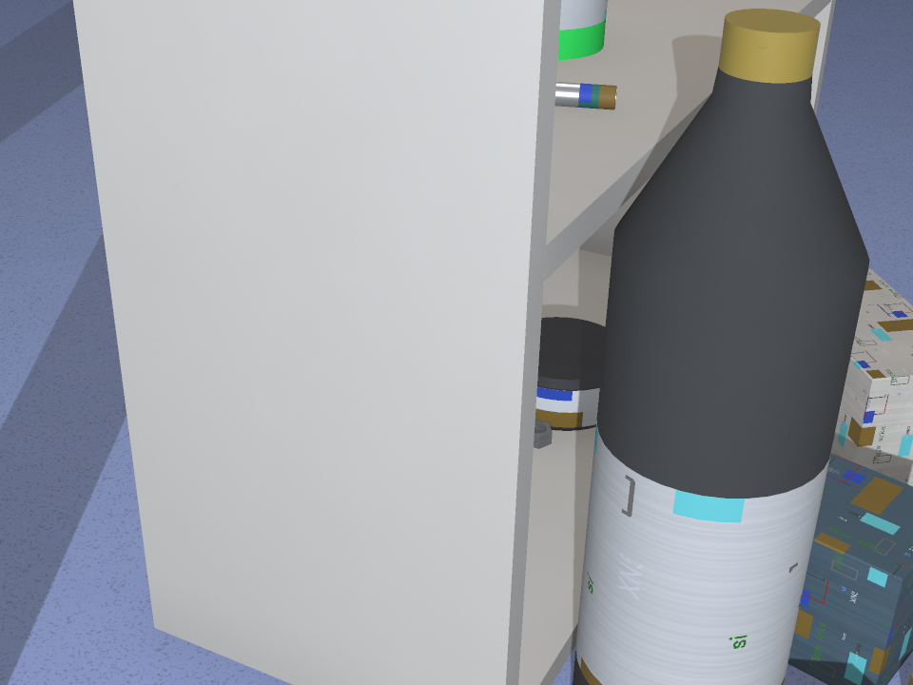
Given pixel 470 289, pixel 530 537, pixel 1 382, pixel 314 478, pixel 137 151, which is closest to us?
pixel 470 289

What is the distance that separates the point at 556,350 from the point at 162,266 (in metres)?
0.310

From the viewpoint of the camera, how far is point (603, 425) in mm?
457

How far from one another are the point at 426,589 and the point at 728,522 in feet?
0.418

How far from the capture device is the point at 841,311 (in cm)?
40.6

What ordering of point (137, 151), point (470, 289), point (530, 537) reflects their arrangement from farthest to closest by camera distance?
point (530, 537) > point (137, 151) > point (470, 289)

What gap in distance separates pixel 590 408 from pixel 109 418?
29.2cm

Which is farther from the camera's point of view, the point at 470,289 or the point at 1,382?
the point at 1,382

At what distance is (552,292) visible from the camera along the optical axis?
2.887 ft

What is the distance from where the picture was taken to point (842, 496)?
0.569m

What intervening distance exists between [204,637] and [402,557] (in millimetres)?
138

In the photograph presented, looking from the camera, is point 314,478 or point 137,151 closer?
point 137,151

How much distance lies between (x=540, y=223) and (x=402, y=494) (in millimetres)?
131

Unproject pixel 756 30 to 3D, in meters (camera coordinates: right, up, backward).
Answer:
(0.093, 0.097, -0.381)

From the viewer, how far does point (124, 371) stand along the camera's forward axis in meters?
0.519

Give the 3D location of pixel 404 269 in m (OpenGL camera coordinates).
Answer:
(-0.018, 0.025, -0.428)

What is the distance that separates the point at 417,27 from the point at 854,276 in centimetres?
16.4

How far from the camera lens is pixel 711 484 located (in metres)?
0.428

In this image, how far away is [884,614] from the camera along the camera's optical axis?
20.88 inches

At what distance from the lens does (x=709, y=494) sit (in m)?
0.430

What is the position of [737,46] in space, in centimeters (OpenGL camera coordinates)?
(8.9, 9.4, -38.7)

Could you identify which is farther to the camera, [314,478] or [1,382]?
[1,382]

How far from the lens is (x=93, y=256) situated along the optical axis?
3.109 feet
